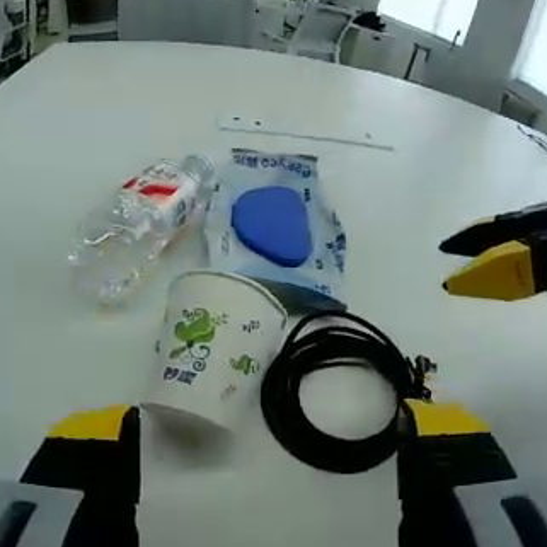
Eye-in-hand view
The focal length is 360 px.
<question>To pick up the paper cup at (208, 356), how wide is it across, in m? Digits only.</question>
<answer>0.059</answer>
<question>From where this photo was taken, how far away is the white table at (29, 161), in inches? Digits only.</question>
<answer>13.8</answer>
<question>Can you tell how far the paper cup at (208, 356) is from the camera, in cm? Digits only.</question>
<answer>17.0</answer>
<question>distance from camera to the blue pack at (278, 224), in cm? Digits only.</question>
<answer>33.3</answer>
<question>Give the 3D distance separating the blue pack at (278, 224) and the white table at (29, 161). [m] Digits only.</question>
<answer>0.307</answer>
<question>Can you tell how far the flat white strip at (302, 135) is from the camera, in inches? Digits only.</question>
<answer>20.5</answer>
